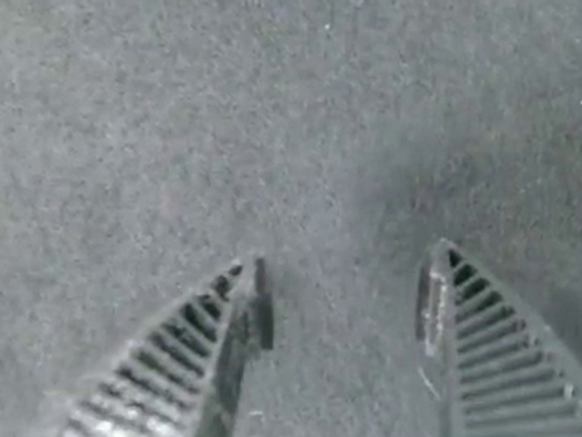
camera proximity the spot at pixel 12,38 vs the spot at pixel 329,362	the spot at pixel 329,362
the spot at pixel 192,273 minus the spot at pixel 183,386 depth	7.3 centimetres
the spot at pixel 299,145 depth (from camera)	16.7 centimetres
the spot at pixel 370,309 distance from viewpoint	16.1 centimetres
viewer distance to the spot at pixel 419,80	16.3 centimetres
